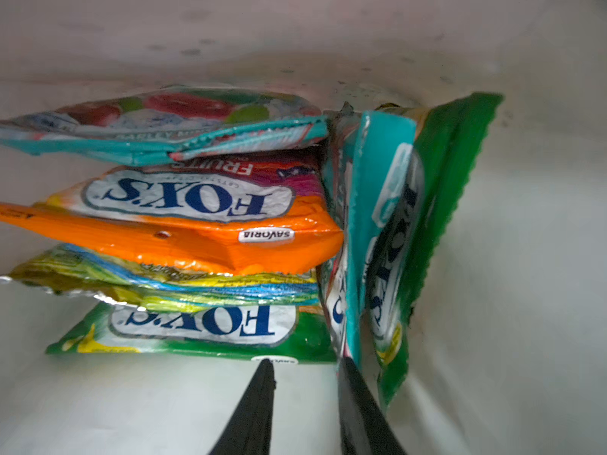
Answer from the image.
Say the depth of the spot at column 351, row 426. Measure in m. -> 0.071 metres
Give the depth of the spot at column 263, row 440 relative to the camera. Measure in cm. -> 7.3 centimetres
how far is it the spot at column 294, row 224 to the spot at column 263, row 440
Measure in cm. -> 7.0 centimetres
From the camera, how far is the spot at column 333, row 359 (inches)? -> 5.4 inches
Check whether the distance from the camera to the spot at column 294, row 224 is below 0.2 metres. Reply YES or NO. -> YES
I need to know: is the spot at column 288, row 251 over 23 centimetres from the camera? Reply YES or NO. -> NO
